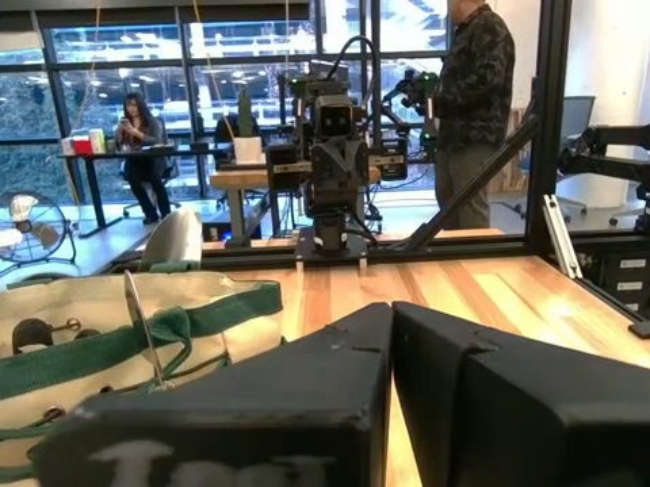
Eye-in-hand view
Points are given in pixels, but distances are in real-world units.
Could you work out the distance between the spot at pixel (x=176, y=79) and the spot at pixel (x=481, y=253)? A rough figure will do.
4.4 m
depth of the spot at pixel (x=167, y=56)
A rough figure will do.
4.4 m
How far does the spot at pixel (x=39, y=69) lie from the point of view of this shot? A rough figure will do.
4.5 m
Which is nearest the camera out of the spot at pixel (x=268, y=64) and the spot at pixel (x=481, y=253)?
the spot at pixel (x=481, y=253)
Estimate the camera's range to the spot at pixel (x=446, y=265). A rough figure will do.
0.7 m
